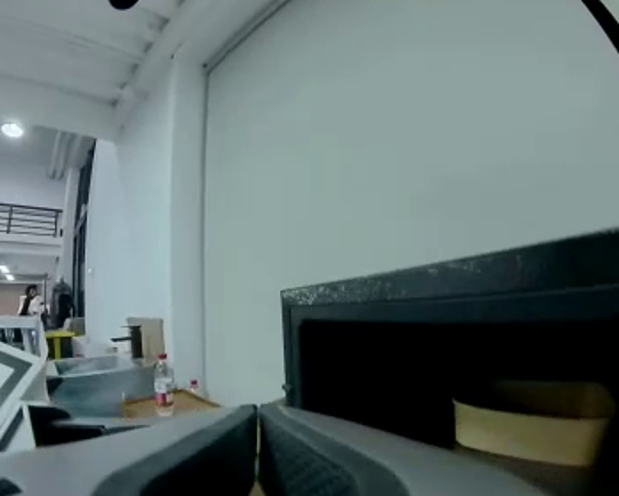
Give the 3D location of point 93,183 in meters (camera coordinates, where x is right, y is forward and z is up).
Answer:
(-2.626, 2.632, 0.877)

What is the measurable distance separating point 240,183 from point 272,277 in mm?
484

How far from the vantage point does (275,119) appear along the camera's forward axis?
1.112 metres

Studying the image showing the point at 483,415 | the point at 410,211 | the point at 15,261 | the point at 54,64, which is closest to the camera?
the point at 483,415

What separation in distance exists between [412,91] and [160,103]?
1511 millimetres

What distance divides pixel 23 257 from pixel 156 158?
689.1 cm

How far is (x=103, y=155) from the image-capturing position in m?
2.404

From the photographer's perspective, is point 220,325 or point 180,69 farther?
point 180,69

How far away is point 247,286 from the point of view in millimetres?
1093

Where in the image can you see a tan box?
(534, 429)

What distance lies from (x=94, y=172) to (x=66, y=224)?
3755mm

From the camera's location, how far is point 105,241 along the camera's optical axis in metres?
1.975

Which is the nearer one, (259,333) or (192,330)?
(259,333)

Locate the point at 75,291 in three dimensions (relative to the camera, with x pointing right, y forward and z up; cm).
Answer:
(-498.9, 436.0, -86.1)

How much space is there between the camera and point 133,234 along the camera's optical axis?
150.4cm

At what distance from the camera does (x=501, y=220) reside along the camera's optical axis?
624mm

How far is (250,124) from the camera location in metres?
1.209

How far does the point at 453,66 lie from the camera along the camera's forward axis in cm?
71.1
